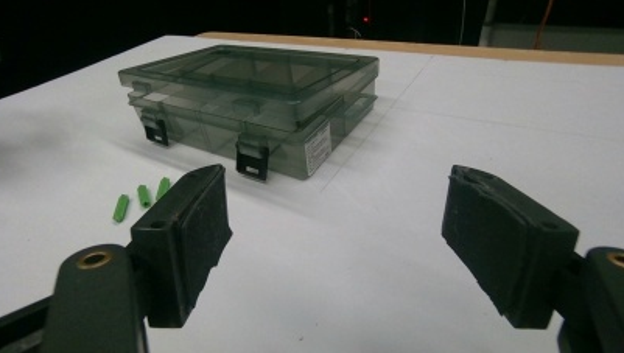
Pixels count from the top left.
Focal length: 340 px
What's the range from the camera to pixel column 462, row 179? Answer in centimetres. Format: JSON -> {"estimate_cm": 9.4}
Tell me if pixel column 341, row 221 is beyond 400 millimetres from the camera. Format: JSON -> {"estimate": false}
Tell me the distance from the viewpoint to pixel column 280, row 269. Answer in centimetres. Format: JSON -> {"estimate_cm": 18.7}
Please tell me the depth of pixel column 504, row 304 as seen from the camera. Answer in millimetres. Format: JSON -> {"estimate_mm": 77}
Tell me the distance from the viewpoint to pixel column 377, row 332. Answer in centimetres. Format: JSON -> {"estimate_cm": 15.4}
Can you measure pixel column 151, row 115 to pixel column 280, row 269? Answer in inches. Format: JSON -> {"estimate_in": 7.5}
